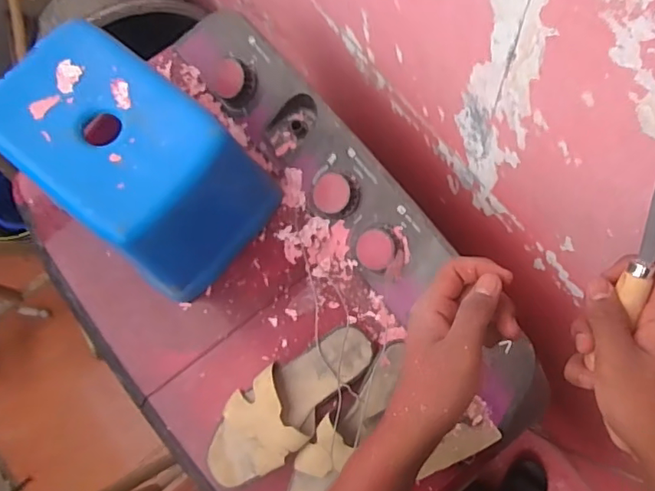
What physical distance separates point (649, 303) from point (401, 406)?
0.596 ft

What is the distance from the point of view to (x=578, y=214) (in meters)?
0.561

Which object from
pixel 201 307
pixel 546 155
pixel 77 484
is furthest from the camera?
pixel 77 484

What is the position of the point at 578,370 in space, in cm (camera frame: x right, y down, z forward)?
(18.5, 9.1, 37.2)

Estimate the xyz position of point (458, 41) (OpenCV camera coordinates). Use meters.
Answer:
(0.136, -0.205, 0.565)

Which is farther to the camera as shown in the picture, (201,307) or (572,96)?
(201,307)

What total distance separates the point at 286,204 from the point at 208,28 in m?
0.269

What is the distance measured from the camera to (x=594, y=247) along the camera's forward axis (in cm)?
57.3

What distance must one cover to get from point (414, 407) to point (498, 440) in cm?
30.8

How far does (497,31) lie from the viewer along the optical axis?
0.495 m

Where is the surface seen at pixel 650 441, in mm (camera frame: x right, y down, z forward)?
(203, 122, 308)

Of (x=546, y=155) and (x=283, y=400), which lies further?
(x=283, y=400)

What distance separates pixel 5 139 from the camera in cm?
66.0

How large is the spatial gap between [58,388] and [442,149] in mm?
1642

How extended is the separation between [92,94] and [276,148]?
0.739ft

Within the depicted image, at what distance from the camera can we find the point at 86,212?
606mm

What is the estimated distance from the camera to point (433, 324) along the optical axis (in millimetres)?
372

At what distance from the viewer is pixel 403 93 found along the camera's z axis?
764mm

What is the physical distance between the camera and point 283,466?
628 mm

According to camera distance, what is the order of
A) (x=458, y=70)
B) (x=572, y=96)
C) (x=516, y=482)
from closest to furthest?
(x=572, y=96), (x=458, y=70), (x=516, y=482)

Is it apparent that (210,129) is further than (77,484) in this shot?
No

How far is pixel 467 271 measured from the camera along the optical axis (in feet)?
1.287

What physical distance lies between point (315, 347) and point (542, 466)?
1.094 m
